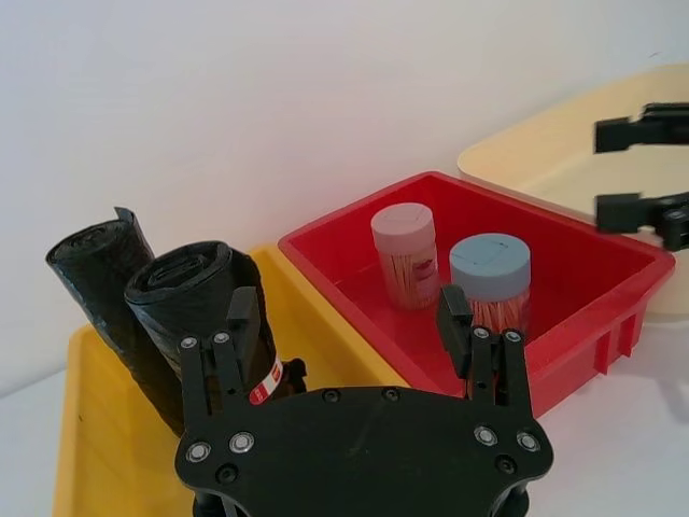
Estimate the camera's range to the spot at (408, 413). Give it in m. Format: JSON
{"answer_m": 0.111}

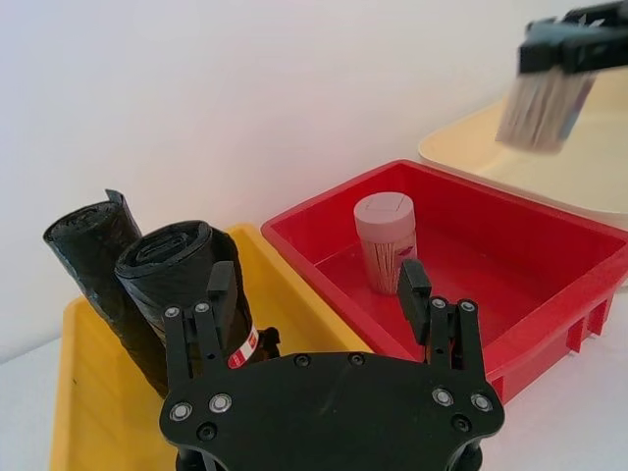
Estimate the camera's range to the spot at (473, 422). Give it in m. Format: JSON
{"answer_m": 0.102}

